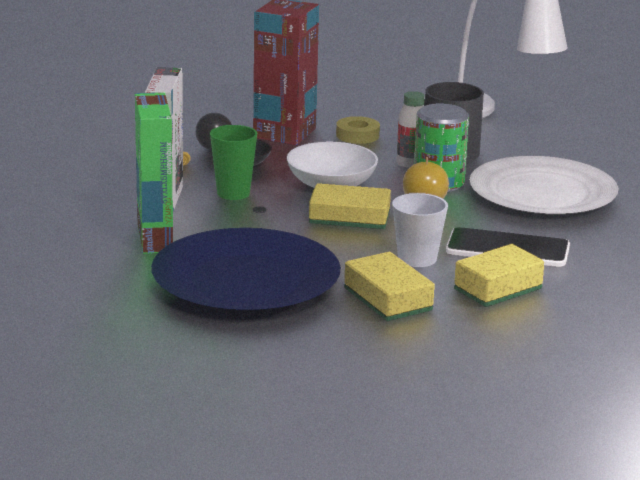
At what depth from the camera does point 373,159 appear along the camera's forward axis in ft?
8.350

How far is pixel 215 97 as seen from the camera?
2.858 meters

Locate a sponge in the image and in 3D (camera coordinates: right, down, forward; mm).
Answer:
(498, 275), at (221, 44, 2193)

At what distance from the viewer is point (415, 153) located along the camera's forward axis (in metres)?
2.529

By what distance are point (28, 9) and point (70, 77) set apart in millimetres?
385

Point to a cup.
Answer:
(233, 160)

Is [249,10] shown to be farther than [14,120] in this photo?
Yes

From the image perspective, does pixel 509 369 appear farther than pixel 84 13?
No

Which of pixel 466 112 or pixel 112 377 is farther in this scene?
pixel 466 112

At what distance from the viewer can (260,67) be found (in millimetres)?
2648

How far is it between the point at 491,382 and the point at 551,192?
566mm

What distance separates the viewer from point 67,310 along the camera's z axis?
2163 millimetres

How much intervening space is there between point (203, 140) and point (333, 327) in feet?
1.894

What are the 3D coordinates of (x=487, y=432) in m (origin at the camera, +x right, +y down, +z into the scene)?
(0.182, 0.209, 1.925)

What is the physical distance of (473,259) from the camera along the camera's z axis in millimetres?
2232

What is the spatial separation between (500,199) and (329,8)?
0.941 m

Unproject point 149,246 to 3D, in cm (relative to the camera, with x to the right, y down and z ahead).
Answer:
(-22.2, 0.8, 231.1)

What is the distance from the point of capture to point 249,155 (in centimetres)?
245.9

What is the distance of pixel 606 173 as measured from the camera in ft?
8.416
